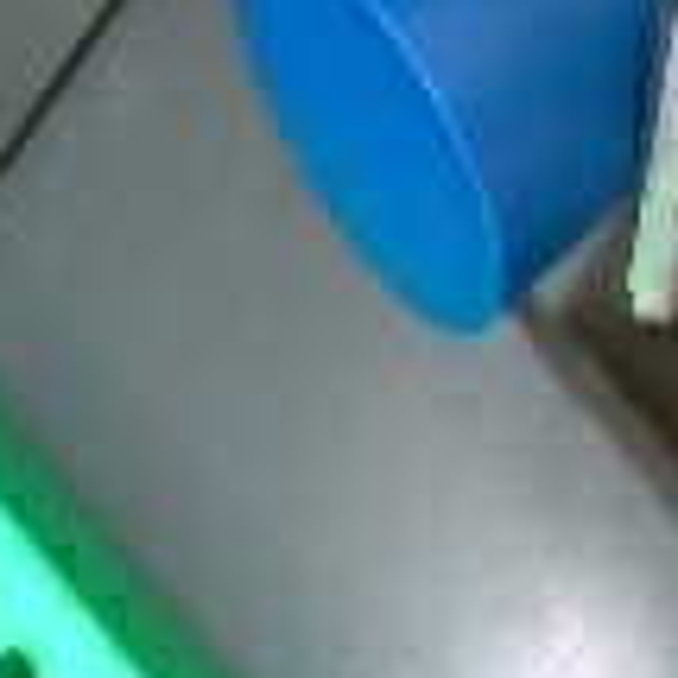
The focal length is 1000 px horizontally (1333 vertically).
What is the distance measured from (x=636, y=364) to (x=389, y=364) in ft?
0.281

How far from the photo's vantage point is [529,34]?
0.116m

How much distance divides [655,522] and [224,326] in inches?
6.44

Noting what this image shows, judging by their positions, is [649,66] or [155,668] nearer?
[649,66]

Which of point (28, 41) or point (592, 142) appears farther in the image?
point (28, 41)

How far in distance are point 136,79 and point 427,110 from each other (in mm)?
316

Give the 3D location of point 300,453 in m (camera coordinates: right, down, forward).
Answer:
(-0.012, 0.030, 0.350)

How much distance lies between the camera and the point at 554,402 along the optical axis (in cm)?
31.7

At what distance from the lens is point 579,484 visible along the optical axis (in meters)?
0.309

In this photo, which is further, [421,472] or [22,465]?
[22,465]

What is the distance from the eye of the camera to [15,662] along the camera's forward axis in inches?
13.02

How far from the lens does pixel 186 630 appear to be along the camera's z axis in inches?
13.98

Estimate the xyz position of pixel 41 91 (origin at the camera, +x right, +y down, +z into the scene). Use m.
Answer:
(-0.120, -0.076, 0.419)

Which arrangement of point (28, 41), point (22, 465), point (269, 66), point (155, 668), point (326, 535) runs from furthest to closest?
point (28, 41)
point (22, 465)
point (326, 535)
point (155, 668)
point (269, 66)

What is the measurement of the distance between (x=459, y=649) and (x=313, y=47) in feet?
0.703

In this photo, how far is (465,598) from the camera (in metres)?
0.317

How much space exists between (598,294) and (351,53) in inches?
7.99

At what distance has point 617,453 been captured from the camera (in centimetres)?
30.6

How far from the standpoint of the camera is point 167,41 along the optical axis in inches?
16.03

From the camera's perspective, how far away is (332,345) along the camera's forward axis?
353 millimetres

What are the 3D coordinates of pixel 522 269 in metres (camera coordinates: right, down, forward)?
(0.023, -0.006, 0.120)

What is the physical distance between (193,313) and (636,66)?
0.891ft

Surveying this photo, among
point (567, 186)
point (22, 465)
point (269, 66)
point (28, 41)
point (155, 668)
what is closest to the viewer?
point (567, 186)
